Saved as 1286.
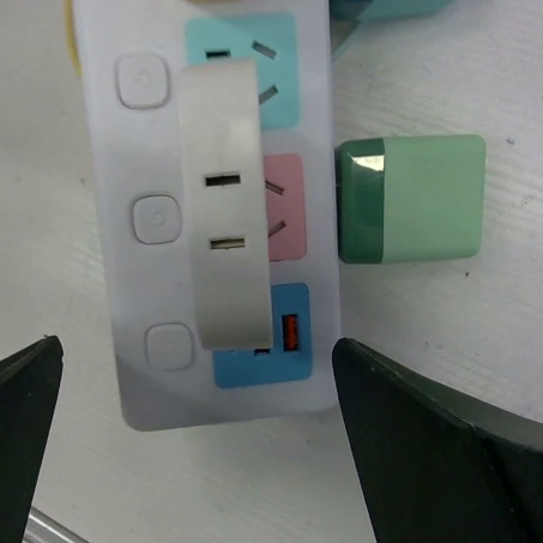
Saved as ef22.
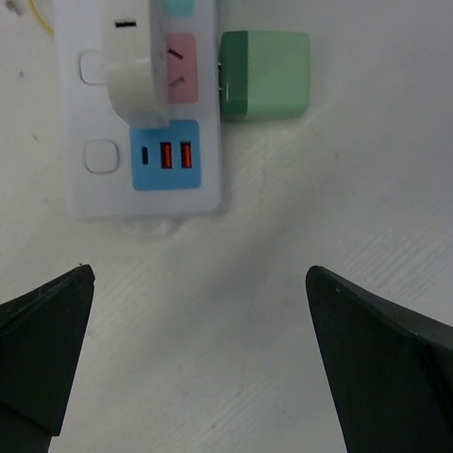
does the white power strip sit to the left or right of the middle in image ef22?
left
